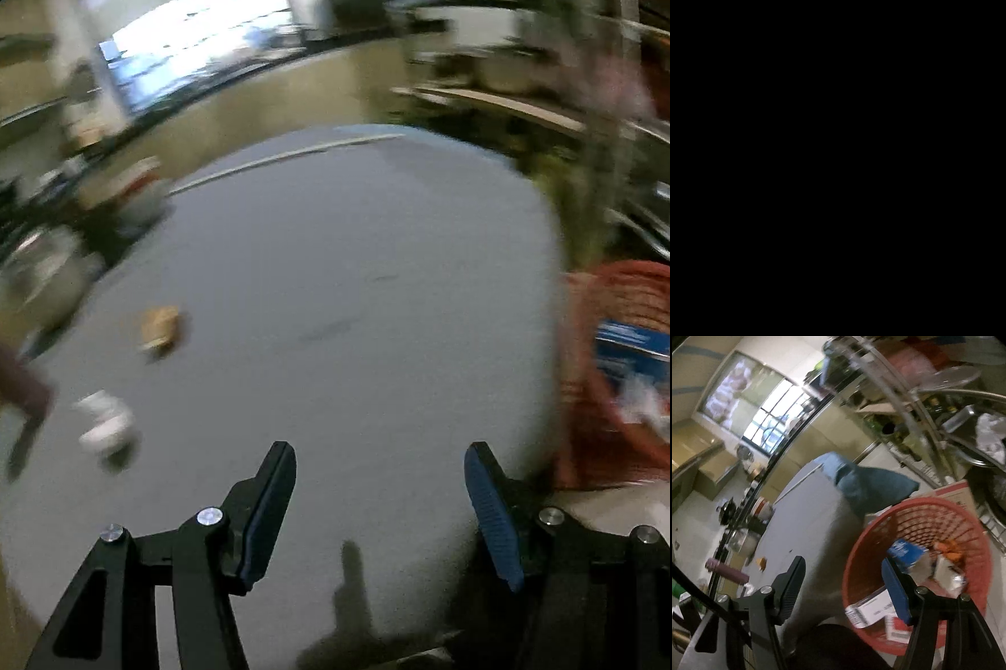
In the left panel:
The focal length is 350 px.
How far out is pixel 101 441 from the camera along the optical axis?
22.8cm

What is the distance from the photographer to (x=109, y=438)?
0.23m

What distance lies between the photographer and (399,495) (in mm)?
168

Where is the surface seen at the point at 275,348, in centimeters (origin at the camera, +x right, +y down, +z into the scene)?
(-4.5, 1.0, 26.2)

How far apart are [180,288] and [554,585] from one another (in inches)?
15.88

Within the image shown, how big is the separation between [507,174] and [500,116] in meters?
0.75

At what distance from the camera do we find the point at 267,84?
121.5cm

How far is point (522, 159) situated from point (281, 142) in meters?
0.57

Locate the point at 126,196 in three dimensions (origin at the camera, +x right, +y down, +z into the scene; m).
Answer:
(-0.357, -0.237, 0.484)

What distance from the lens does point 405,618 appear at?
0.13 metres

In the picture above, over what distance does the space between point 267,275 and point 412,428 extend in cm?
20.6

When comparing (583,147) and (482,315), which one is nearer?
(482,315)

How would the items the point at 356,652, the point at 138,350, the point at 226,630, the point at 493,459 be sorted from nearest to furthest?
1. the point at 226,630
2. the point at 493,459
3. the point at 356,652
4. the point at 138,350

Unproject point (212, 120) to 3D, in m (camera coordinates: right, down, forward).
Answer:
(-0.559, -0.941, 1.259)

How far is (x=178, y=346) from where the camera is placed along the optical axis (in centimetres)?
30.4

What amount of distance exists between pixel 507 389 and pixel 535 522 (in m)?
0.13

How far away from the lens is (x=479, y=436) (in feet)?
0.57

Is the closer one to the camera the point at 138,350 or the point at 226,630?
the point at 226,630

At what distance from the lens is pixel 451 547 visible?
14.3 centimetres

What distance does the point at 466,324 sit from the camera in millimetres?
222

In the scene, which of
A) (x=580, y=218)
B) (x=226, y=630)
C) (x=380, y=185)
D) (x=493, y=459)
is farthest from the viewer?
(x=580, y=218)

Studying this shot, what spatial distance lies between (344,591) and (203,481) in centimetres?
11.7

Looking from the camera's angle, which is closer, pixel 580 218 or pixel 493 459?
pixel 493 459
